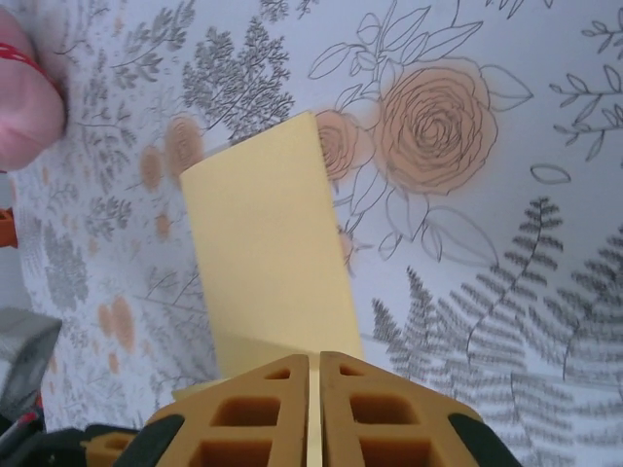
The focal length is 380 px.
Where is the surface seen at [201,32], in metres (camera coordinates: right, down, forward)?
(-0.055, -0.100, 0.190)

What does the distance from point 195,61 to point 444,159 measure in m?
0.145

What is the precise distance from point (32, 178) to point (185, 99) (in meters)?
0.362

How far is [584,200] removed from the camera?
94mm

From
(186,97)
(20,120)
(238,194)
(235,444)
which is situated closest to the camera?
(235,444)

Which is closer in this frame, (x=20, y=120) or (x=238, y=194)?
(x=238, y=194)

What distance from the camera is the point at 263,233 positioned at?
0.177 meters

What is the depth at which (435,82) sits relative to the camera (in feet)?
0.377

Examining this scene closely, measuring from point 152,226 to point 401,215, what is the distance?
0.185 m

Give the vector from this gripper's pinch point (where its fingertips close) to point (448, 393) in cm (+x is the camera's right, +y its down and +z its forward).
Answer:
(4.4, 1.8, 3.1)

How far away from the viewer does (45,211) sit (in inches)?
17.01

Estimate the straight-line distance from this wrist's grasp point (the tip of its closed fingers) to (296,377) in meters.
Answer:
0.017

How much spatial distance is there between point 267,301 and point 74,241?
0.288 meters

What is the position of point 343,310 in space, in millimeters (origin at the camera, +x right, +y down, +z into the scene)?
(12, 31, 150)

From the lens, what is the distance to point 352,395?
71 mm

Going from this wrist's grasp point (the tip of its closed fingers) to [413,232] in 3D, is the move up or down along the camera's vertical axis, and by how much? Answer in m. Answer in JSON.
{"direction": "up", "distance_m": 0.034}

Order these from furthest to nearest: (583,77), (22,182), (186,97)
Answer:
1. (22,182)
2. (186,97)
3. (583,77)

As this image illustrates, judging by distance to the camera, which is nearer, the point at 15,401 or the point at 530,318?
the point at 530,318

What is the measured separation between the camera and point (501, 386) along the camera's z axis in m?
0.113

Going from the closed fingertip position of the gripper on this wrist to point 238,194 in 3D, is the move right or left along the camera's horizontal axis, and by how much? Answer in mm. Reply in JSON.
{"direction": "left", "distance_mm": 37}

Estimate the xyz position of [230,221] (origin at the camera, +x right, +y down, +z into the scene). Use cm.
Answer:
(-4.1, -0.6, 19.3)

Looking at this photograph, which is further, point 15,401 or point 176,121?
point 176,121

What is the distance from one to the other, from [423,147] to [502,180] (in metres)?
0.026

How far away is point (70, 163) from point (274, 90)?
0.921 ft

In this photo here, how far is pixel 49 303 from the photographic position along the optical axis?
47.6cm

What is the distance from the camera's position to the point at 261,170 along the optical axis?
0.172 m

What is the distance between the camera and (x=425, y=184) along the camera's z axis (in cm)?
12.1
